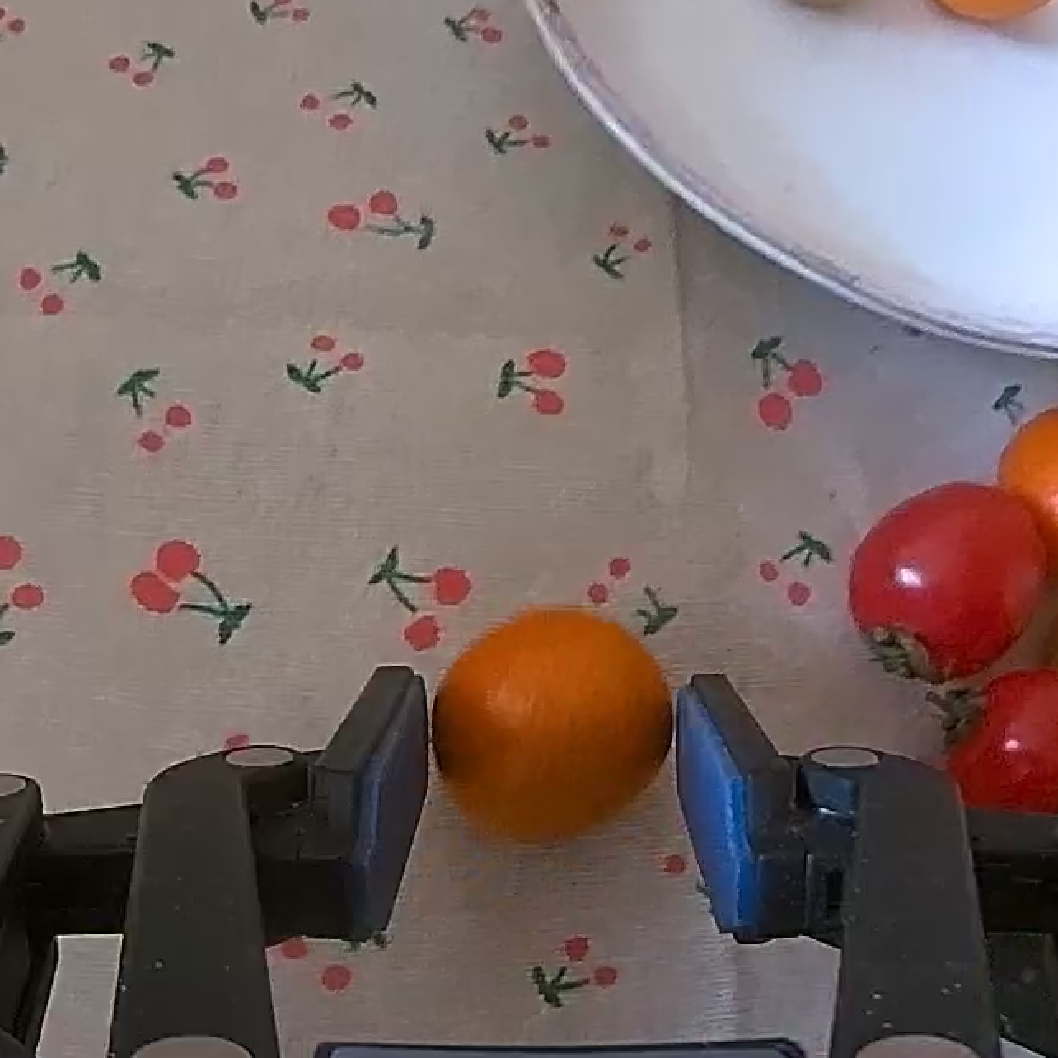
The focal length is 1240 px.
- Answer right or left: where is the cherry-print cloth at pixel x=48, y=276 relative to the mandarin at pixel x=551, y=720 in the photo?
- Left
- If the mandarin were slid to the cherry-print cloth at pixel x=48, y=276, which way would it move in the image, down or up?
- Up
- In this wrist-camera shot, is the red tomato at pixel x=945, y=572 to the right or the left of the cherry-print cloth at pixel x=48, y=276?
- Right
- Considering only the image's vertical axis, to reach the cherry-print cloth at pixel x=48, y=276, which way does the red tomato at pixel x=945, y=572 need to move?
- Up
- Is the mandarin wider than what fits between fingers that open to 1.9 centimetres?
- Yes
